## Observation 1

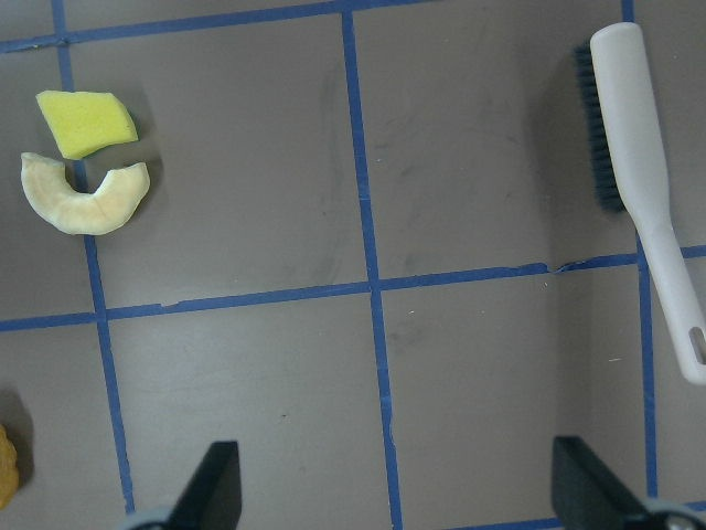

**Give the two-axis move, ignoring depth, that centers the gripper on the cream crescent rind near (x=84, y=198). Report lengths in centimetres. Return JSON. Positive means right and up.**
{"right_cm": -23.9, "up_cm": 8.9}

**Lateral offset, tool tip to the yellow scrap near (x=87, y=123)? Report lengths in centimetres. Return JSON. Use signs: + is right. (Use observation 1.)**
{"right_cm": -23.1}

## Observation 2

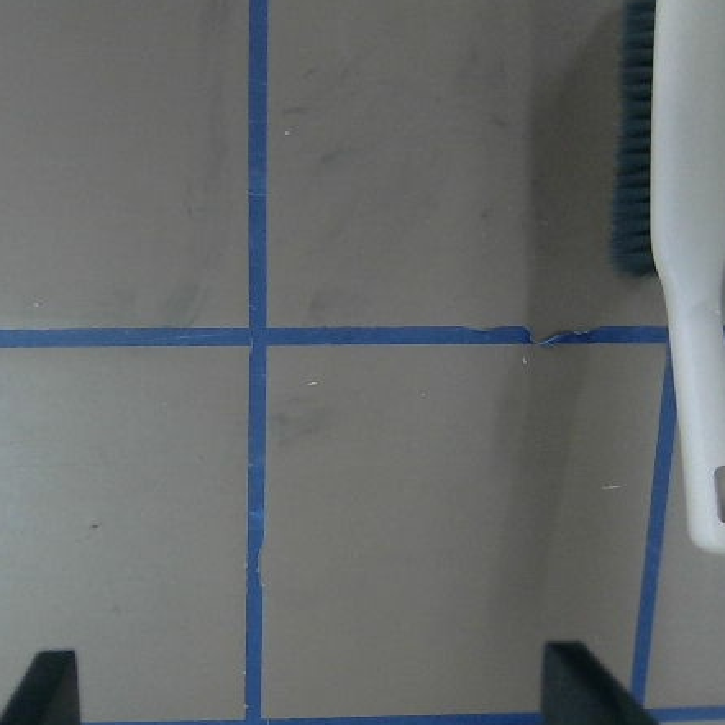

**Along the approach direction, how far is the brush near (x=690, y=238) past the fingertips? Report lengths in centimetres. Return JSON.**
{"answer_cm": 21.8}

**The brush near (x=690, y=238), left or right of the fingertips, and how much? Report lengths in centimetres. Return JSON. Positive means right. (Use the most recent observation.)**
{"right_cm": 20.1}

